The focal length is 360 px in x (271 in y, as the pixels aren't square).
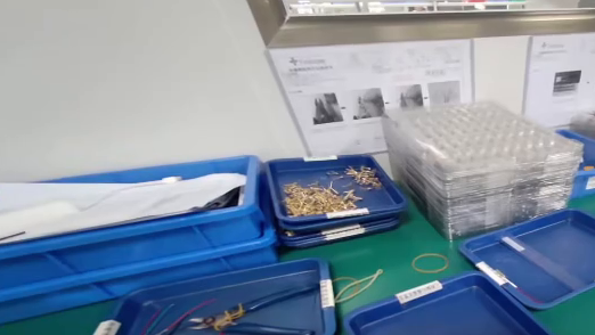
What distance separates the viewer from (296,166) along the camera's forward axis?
660mm

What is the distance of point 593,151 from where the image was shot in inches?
23.05

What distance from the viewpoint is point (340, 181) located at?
1.962ft

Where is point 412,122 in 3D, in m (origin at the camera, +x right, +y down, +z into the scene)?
(0.168, -0.101, 0.581)

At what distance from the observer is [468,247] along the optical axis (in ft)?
1.350

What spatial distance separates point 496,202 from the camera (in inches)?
16.84

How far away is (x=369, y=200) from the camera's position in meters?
0.531

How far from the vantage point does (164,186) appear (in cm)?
64.3

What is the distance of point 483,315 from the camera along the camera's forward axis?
1.014ft

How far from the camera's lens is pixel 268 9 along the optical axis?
0.587 meters

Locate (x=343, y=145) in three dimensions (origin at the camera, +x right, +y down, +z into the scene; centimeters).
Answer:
(7.4, -5.2, 67.6)
